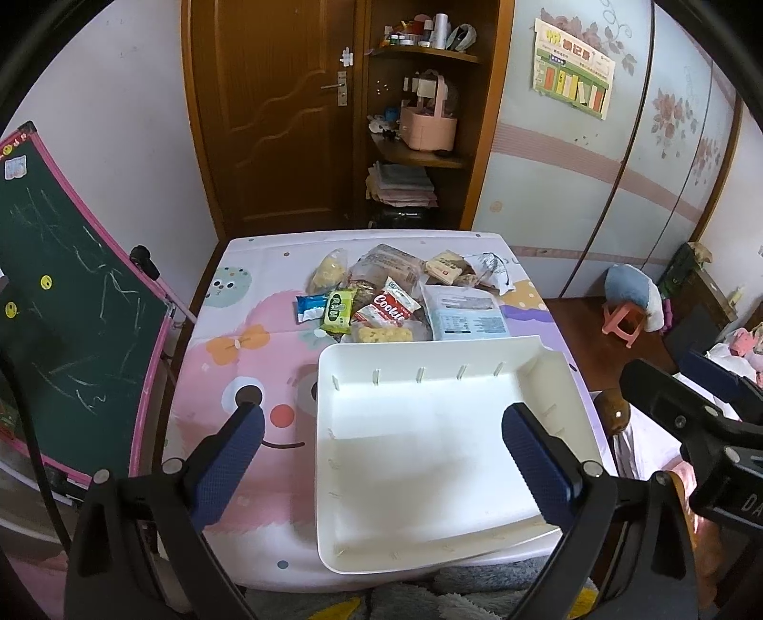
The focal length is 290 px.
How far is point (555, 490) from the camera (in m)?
0.065
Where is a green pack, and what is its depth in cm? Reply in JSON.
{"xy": [339, 310], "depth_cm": 44.7}
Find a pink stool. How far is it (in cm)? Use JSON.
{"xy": [625, 325], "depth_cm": 133.3}
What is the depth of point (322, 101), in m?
1.114
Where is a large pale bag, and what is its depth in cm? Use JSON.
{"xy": [470, 317], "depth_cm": 44.3}
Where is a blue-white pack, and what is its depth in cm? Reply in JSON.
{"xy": [310, 308], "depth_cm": 45.7}
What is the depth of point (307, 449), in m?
0.335
